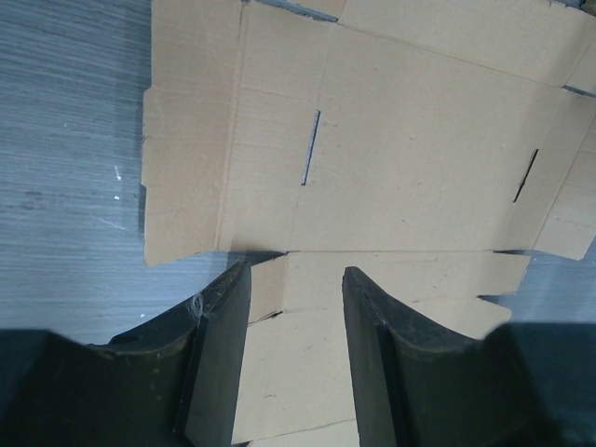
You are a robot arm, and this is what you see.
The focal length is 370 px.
- How far into the scene is the surface at (253, 238), counting from the camera in metres?
= 0.300
- How much distance lies between the surface at (192, 427) and the surface at (236, 303), point to point in metres?
= 0.047
- Would you say the surface at (235, 135) or the surface at (236, 303) is farther from the camera?
= surface at (235, 135)
- Need depth of the surface at (192, 427) from the camera. (Unit: metres)
= 0.073
- What depth would a depth sensor at the camera report for the surface at (241, 197) in metres?
= 0.281
